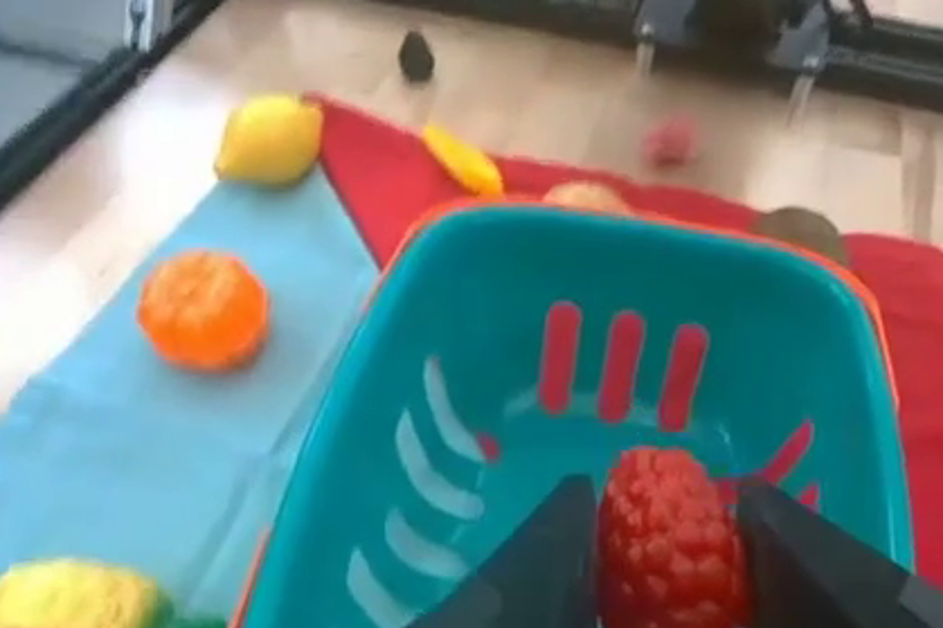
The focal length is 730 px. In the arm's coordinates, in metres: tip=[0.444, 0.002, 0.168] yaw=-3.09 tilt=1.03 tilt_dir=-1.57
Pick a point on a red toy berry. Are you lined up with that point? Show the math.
Red toy berry: pixel (667, 536)
Going straight down, the gripper lands at: (653, 525)
Error right in the picture: about 0.000 m
Error up in the picture: about -0.005 m
Picture right, in the arm's axes = (cos(yaw), sin(yaw)) = (cos(-3.09), sin(-3.09)) = (-0.999, -0.052)
Picture up, in the arm's axes = (-sin(yaw), cos(yaw)) = (0.052, -0.999)
Move = error right * picture right + error up * picture up = 0.000 * (-0.999, -0.052) + (-0.005) * (0.052, -0.999) = (0.000, 0.005) m
Target = tip + move = (0.444, 0.002) + (0.000, 0.005) = (0.444, 0.007) m
Distance to move = sqrt(0.000^2 + 0.005^2) = 0.005 m
Lined up (within 0.02 m)? 0.005 < 0.02, so yes
